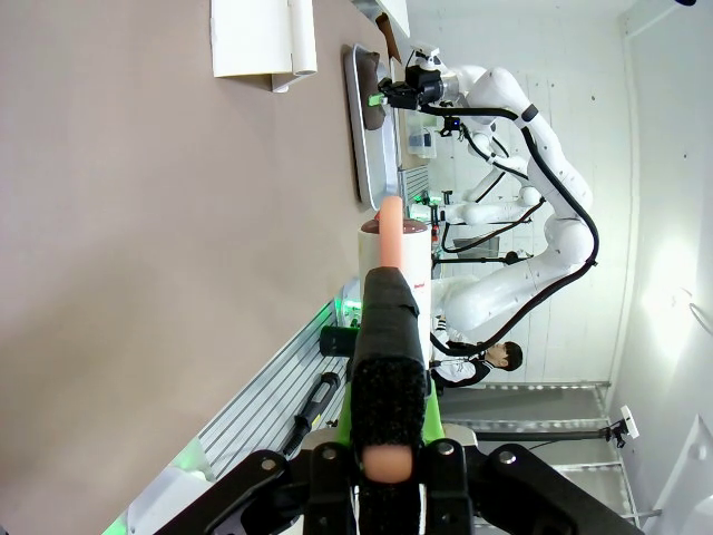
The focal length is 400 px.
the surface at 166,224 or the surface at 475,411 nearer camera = The surface at 166,224
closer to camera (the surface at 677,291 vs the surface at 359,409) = The surface at 359,409
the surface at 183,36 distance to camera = 31.5 centimetres
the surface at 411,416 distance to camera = 9.7 centimetres
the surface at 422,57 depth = 81.2 centimetres
